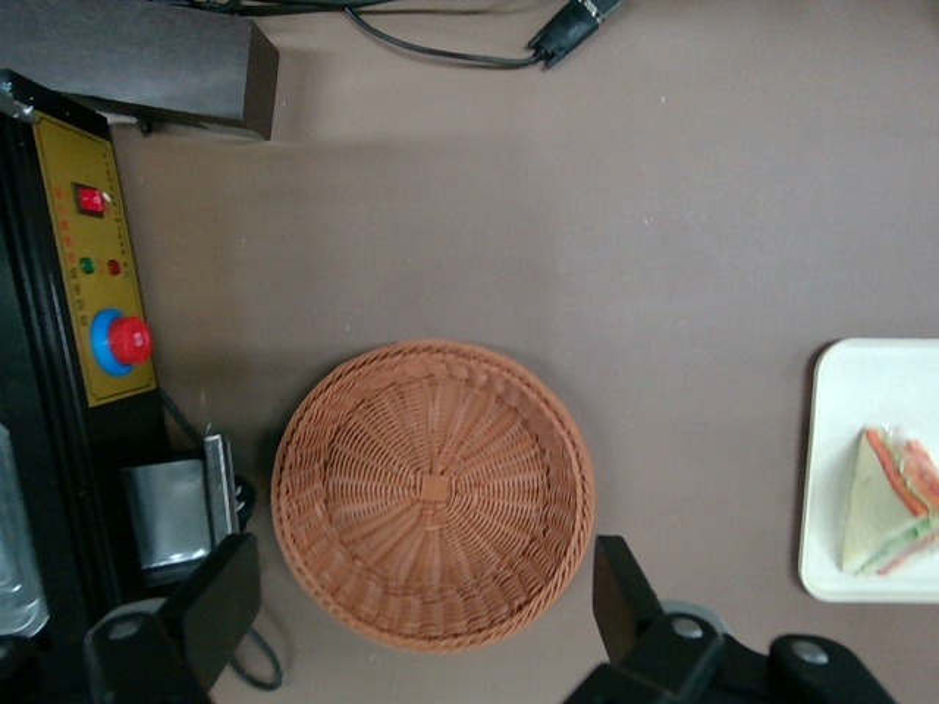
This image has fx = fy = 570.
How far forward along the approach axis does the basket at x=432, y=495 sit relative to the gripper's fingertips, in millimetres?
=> 369
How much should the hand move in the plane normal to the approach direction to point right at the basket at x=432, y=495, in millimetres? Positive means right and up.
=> (-26, -141)
